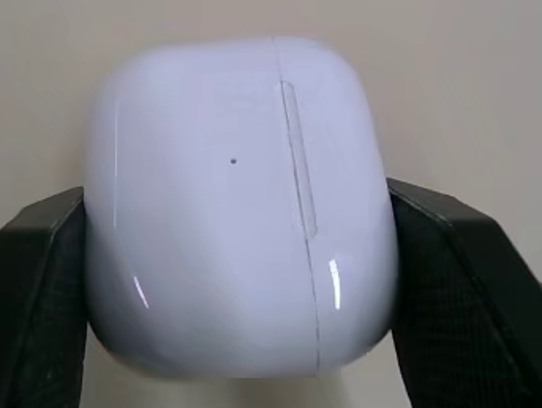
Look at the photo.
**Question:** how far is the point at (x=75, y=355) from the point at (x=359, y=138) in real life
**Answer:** It comes to 4.8 centimeters.

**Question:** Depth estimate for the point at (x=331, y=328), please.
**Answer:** The depth is 7.9 centimeters.

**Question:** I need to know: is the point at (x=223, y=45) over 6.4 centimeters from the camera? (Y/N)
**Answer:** Y

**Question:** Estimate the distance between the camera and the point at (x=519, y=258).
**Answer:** Estimated at 7.2 centimeters.

